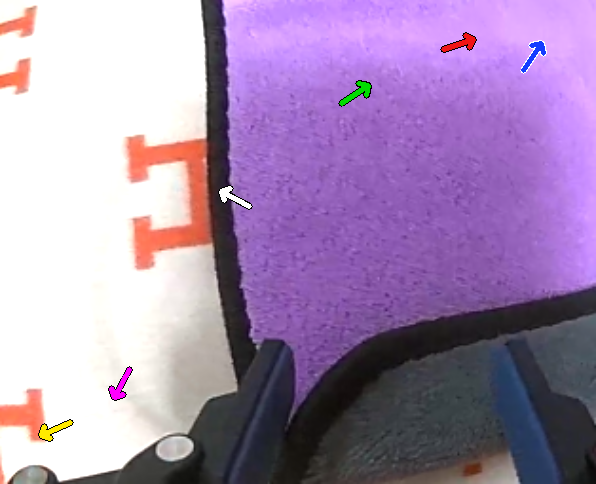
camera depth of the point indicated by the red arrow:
0.167 meters
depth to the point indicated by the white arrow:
0.153 meters
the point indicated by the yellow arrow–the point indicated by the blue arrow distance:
0.225 meters
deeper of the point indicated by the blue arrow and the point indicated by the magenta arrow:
The point indicated by the blue arrow
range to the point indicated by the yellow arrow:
0.140 meters
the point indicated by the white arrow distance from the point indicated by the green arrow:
0.059 meters
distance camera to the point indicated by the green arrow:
0.161 meters
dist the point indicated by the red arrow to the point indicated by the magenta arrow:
0.172 meters
